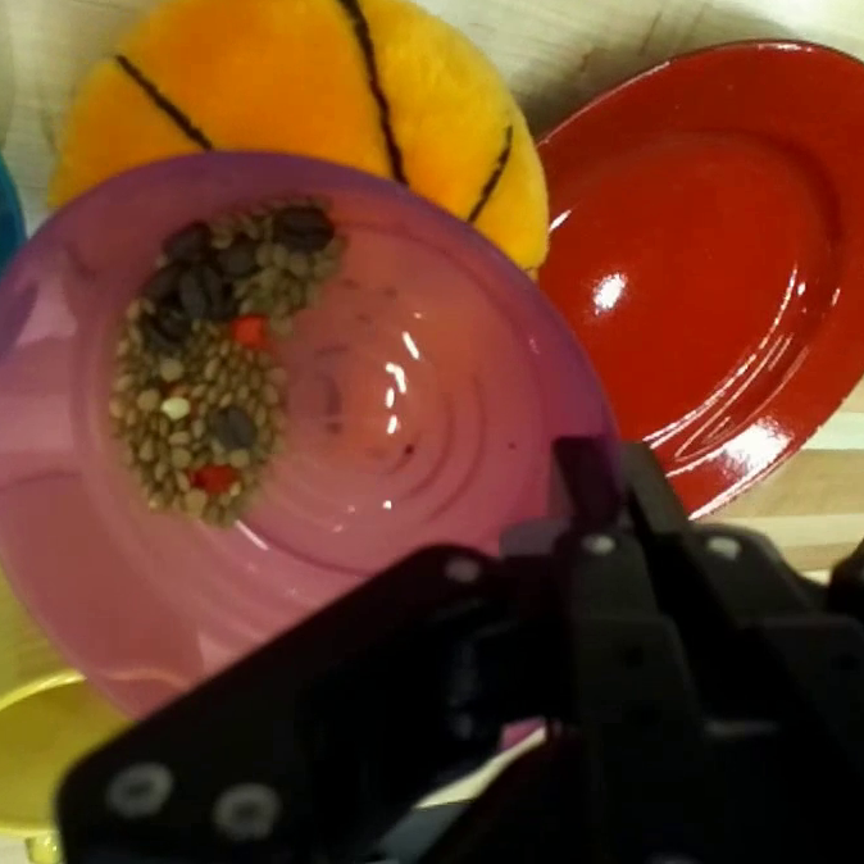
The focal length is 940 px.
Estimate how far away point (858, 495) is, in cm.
59.2
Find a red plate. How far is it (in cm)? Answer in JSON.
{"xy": [736, 173], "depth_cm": 38.0}
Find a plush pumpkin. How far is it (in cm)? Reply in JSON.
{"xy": [286, 60], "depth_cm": 22.5}
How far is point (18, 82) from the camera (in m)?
0.273
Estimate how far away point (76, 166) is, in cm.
24.4
